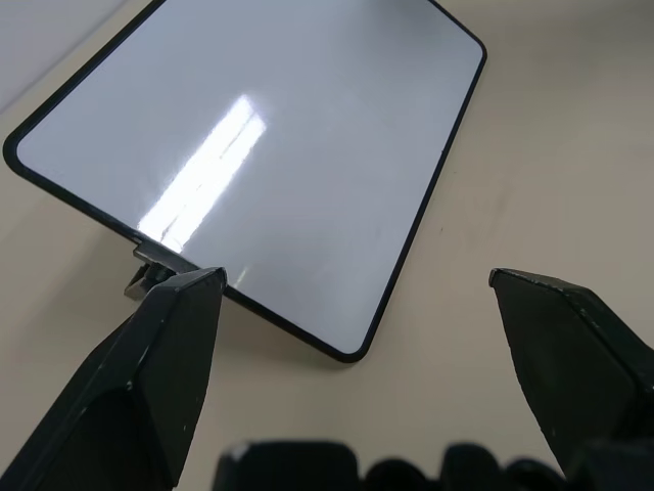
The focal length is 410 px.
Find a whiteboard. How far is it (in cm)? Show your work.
Position in the image: (264, 138)
Endpoints: (125, 30), (425, 204)
Size in pixels = sqrt((425 - 125)^2 + (204 - 30)^2) = 347 px
Real size: about 19.6 cm
Distance from the camera = focal length * real size / size in pixels = 410 * 19.6 / 347 = 23.2 cm
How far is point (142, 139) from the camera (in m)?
0.198
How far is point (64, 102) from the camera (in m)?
0.187
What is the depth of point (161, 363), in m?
0.064
